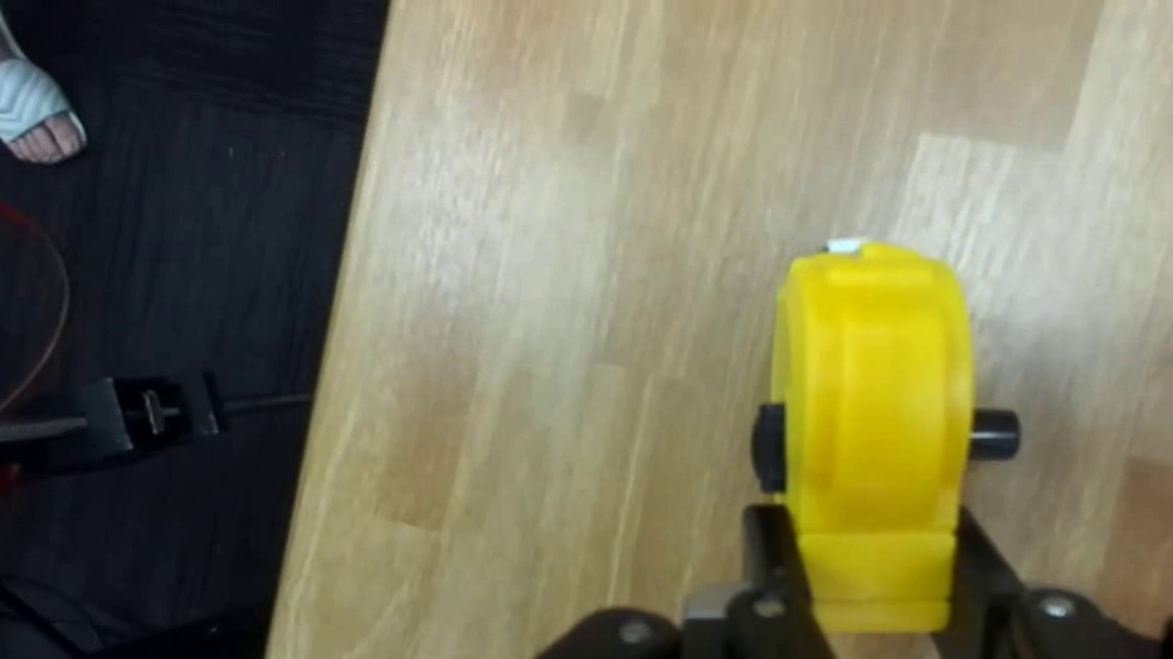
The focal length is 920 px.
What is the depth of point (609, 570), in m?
0.204
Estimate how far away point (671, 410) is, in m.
0.198
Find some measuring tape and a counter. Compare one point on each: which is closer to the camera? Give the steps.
Measuring tape: pixel (876, 391), depth ≈ 14.4 cm
Counter: pixel (495, 253), depth ≈ 20.4 cm
Compare the depths: 14.4 < 20.4
Closer to the camera: measuring tape
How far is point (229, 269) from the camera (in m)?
1.118
